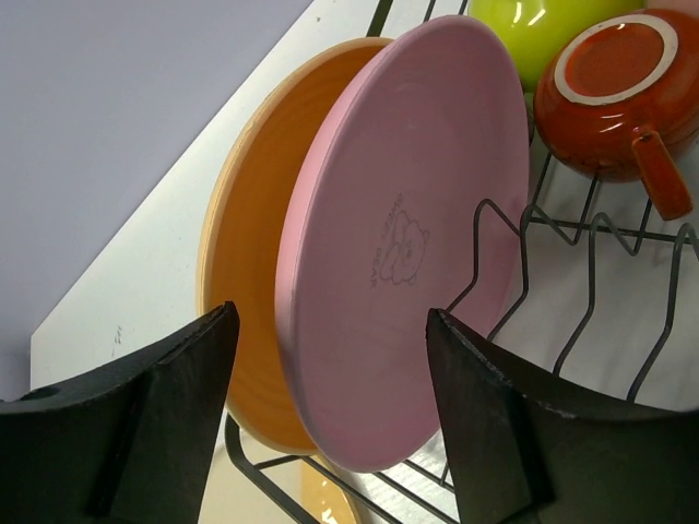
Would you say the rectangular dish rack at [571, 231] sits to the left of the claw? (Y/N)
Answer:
N
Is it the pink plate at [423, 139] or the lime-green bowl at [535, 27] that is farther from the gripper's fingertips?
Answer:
The lime-green bowl
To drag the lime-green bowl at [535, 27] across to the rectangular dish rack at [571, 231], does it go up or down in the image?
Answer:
Down
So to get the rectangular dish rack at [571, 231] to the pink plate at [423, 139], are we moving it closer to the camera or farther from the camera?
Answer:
Closer
